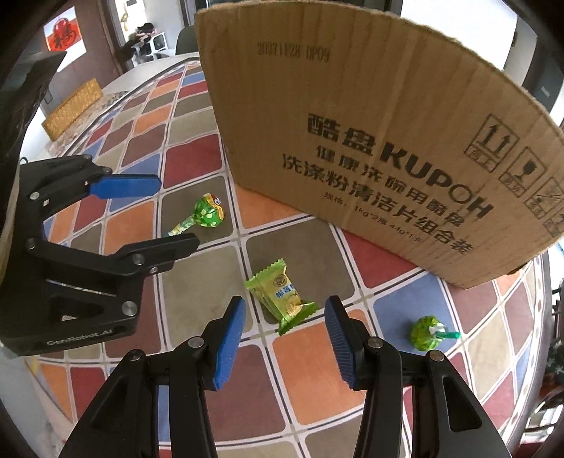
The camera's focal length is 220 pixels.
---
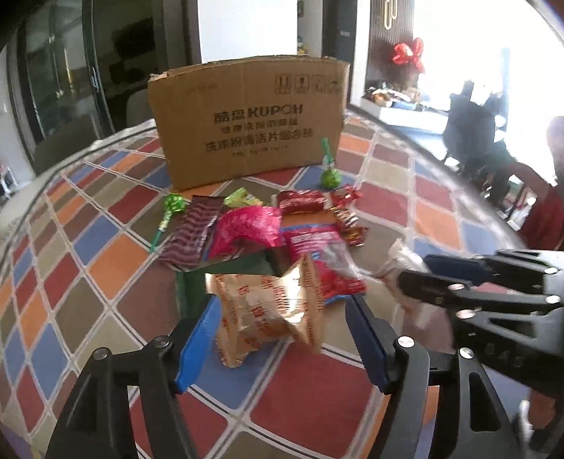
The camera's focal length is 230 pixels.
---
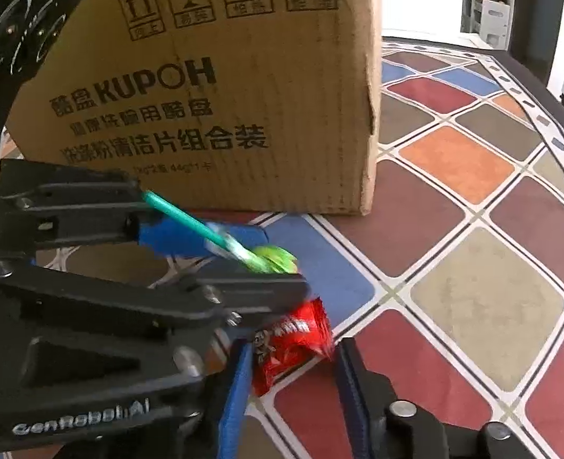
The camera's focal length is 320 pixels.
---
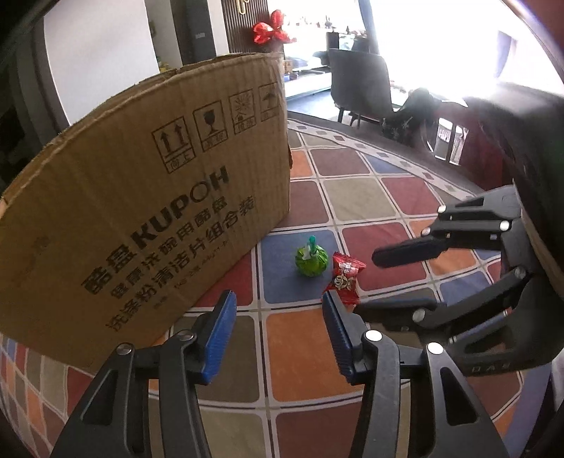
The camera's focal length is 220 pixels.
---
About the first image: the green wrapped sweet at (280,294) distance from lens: 133 mm
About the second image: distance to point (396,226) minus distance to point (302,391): 107 mm
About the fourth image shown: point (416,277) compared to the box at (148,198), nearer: the box at (148,198)
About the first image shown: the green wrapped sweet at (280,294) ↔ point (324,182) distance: 74 mm
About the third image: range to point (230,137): 142 mm
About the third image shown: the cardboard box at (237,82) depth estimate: 119 mm
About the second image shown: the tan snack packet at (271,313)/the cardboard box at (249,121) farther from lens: the cardboard box
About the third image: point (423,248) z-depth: 152 mm
